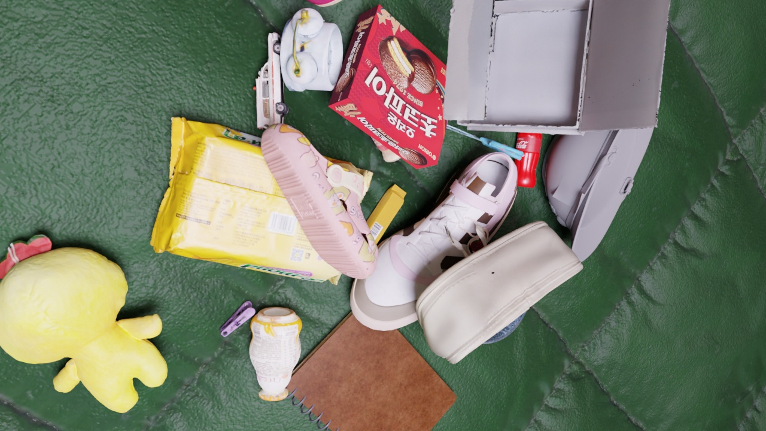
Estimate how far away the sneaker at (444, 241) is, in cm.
70.1
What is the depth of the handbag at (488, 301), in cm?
68.4
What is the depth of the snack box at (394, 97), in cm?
67.7
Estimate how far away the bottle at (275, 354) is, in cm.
67.9
